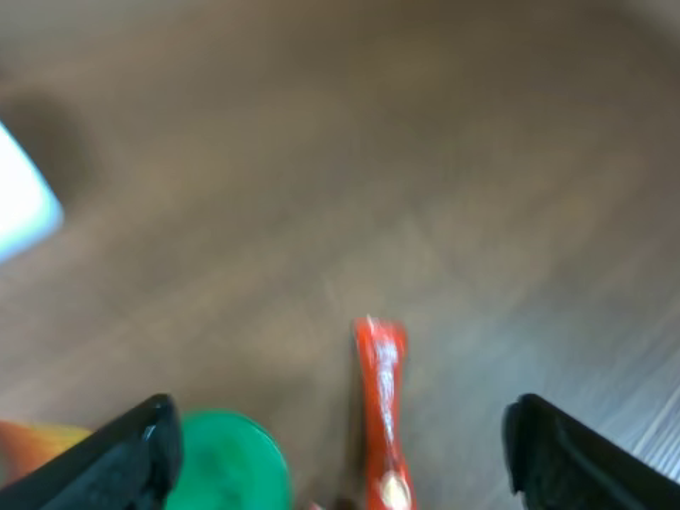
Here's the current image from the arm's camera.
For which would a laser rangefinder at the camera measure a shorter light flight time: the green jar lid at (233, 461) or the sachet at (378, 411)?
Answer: The green jar lid.
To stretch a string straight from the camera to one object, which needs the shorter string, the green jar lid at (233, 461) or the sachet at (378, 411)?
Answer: The green jar lid.
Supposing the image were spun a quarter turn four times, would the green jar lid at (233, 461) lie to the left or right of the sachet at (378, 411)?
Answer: Left.
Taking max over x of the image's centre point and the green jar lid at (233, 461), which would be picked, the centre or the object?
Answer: The centre.
